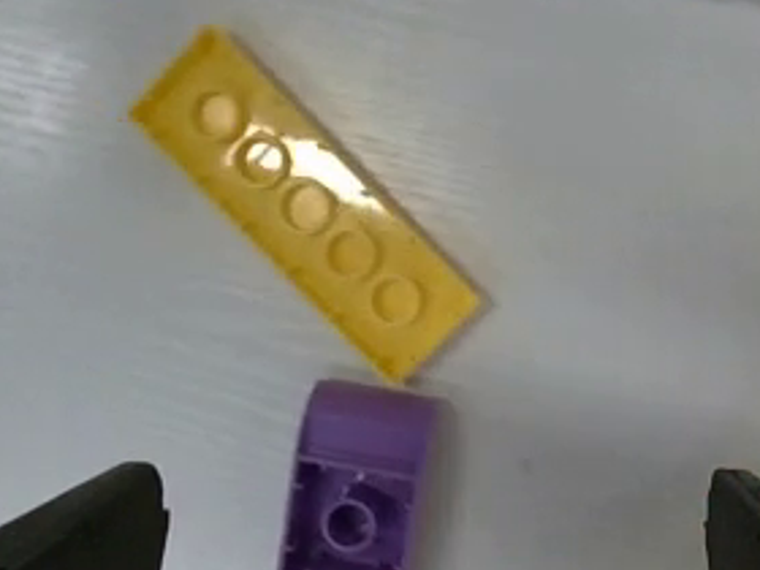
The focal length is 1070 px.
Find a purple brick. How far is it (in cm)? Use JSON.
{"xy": [367, 435], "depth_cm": 25.9}
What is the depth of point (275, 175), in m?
0.27
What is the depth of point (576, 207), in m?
0.27
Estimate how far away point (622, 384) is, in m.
0.27
